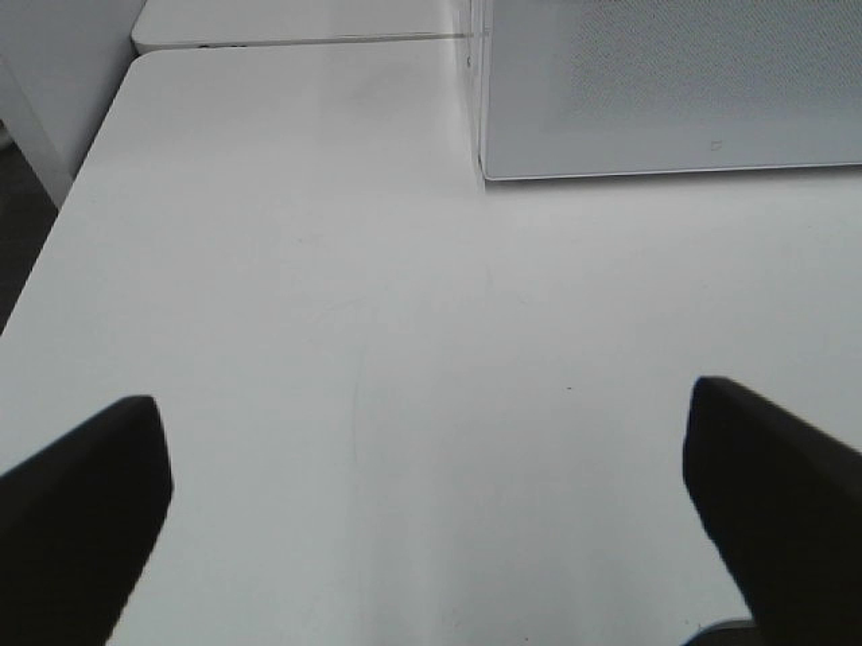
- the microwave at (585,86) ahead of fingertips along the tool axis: 39.8 cm.
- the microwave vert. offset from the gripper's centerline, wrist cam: Up by 4.1 cm.
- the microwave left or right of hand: Right.
